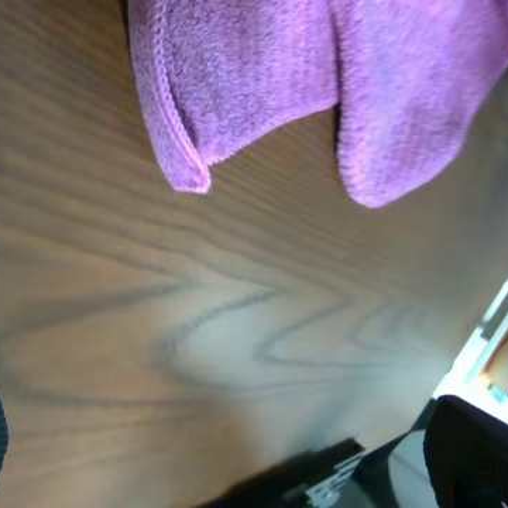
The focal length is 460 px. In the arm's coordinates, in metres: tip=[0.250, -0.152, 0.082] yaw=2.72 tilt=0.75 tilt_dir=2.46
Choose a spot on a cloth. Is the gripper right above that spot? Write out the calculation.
Cloth: at (246, 64)
Where the gripper would land: (15, 228)
Error right in the image ~ 0.099 m
Error up in the image ~ 0.038 m
Image right, in the arm's axes = (cos(yaw), sin(yaw)) = (cos(2.72), sin(2.72)) = (-0.912, 0.409)
Image up, in the arm's axes = (-sin(yaw), cos(yaw)) = (-0.409, -0.912)
Move = error right * image right + error up * image up = 0.099 * (-0.912, 0.409) + 0.038 * (-0.409, -0.912) = (-0.106, 0.006) m
Goal = tip + move = (0.250, -0.152) + (-0.106, 0.006) = (0.144, -0.146) m
Distance to move = sqrt((-0.106)**2 + 0.006**2) = 0.106 m
Lined up (within 0.02 m)? 0.106 >= 0.02, so no
